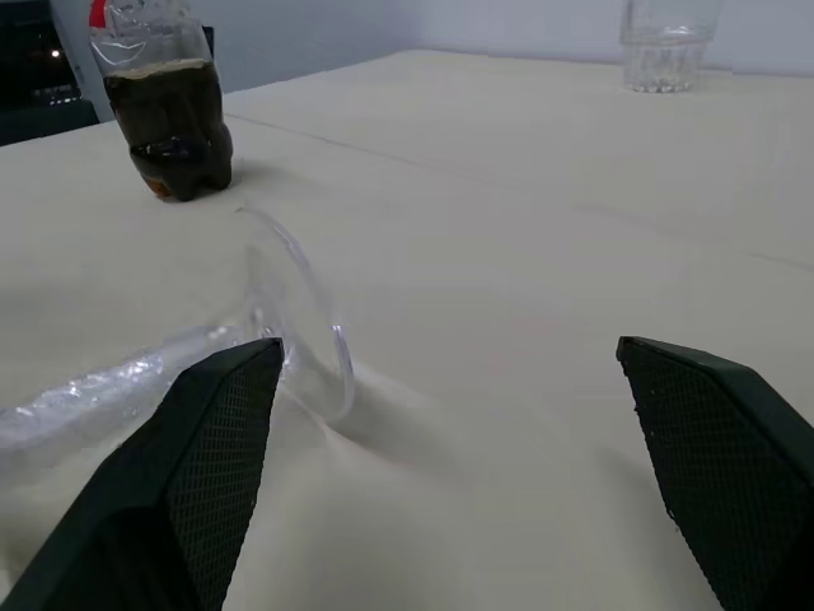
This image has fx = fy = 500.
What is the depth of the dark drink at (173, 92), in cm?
28.8
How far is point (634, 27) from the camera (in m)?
0.451
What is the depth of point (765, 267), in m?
0.208
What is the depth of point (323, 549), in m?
0.114
